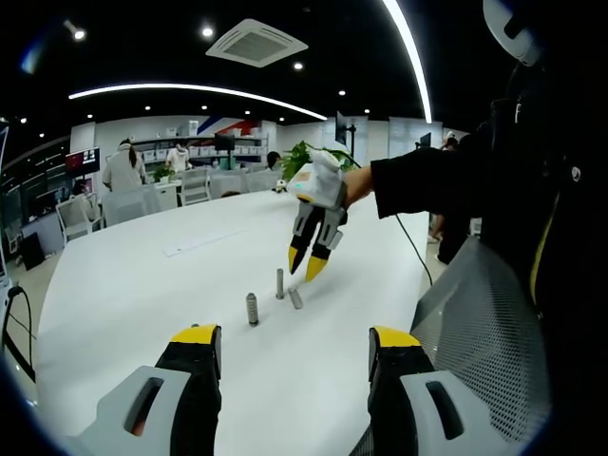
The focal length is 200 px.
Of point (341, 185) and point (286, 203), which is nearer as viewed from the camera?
point (341, 185)

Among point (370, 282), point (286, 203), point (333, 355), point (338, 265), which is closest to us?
point (333, 355)

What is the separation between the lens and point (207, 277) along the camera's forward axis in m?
0.398

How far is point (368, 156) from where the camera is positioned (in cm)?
556.0

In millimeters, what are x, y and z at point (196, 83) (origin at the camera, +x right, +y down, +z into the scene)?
(-1946, -2862, 2559)

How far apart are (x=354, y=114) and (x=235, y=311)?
668.0 centimetres

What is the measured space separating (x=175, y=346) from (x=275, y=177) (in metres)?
1.738

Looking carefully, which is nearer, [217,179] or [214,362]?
[214,362]

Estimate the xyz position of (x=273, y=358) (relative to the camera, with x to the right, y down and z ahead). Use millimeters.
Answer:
(-36, 162, 230)

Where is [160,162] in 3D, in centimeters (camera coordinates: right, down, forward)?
(-360.2, -188.5, 400.0)

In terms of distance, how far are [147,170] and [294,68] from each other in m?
4.145

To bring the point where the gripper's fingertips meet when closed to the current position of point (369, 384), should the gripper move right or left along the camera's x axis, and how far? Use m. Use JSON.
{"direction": "right", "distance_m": 0.081}

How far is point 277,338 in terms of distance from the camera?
26.5cm

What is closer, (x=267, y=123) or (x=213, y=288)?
(x=213, y=288)

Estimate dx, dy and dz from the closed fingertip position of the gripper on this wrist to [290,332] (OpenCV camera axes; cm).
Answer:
(-1.9, 8.5, 16.3)

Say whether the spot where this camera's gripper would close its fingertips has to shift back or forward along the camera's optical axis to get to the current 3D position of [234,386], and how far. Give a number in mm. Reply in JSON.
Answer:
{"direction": "forward", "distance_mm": 66}

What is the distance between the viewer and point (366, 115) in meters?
5.242

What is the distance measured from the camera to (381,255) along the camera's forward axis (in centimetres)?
53.5

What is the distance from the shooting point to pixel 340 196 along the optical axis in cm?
30.1

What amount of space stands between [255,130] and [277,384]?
7057 mm

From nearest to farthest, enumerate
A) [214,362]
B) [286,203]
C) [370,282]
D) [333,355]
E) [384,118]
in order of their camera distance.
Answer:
[214,362], [333,355], [370,282], [286,203], [384,118]

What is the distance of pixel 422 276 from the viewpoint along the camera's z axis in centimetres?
42.3

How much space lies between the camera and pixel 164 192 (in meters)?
2.324

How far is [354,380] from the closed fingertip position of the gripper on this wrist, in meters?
0.158

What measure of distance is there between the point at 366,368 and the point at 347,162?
823 millimetres

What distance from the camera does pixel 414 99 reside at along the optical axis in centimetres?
337.1

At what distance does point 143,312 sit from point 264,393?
0.263 meters
